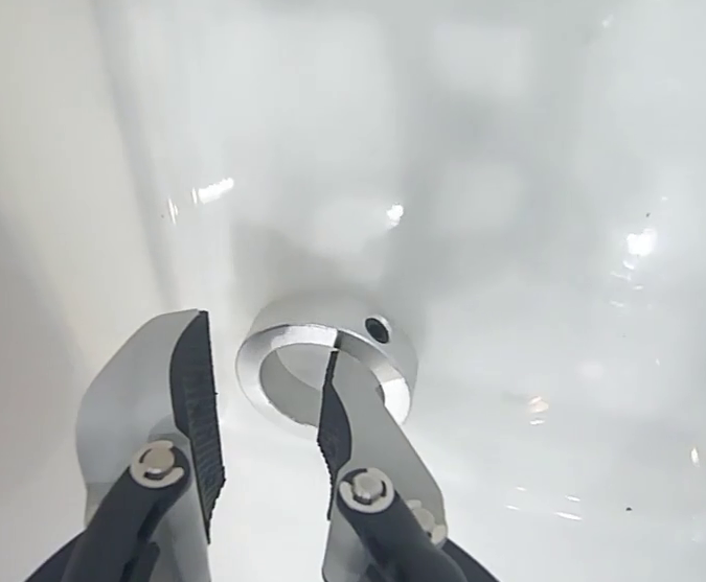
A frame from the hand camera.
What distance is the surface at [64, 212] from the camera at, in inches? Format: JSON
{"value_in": 5.2}
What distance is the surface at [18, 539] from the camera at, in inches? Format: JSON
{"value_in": 5.8}
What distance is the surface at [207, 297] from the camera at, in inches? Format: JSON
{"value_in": 5.5}
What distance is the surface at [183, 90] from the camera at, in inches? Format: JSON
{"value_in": 4.2}
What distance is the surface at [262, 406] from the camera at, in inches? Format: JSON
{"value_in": 5.6}
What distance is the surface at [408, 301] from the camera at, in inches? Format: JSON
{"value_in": 5.0}
